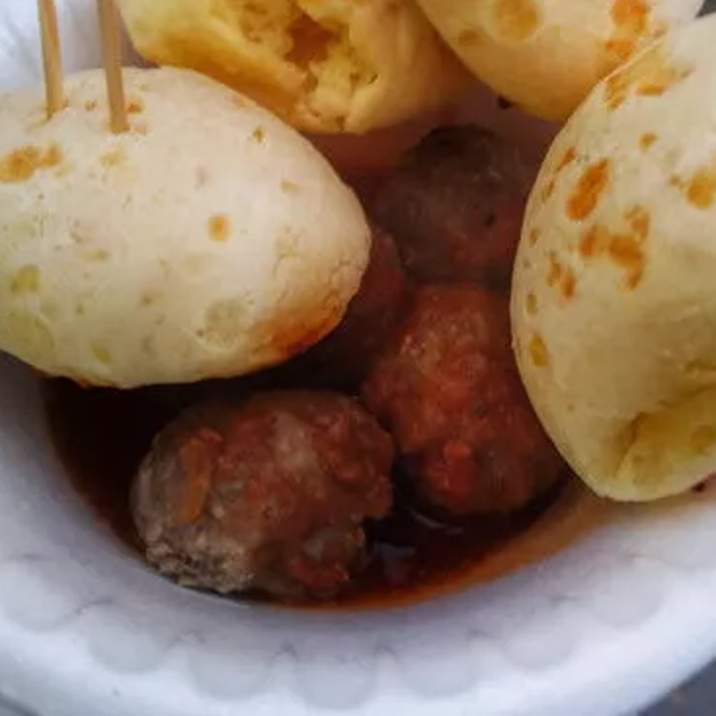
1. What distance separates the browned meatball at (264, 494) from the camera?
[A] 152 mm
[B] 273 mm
B
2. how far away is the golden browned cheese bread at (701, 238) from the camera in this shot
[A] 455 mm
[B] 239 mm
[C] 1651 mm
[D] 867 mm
B
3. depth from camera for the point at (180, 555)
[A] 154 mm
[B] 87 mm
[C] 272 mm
C
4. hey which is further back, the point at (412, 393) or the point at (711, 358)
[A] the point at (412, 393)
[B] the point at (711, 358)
A
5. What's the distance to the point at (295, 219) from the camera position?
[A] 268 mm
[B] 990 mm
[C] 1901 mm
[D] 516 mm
A
